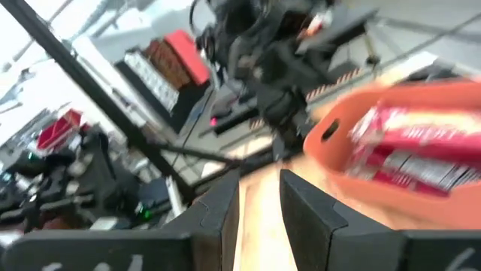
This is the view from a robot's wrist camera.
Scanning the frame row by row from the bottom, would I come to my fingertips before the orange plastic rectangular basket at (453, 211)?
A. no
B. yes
A. no
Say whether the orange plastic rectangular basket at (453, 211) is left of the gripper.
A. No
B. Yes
A. No
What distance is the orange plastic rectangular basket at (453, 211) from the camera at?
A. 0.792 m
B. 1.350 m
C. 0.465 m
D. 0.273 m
D. 0.273 m
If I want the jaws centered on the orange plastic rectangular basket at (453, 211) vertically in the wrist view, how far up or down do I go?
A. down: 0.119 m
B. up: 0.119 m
A. down: 0.119 m
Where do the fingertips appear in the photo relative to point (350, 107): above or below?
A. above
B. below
B. below
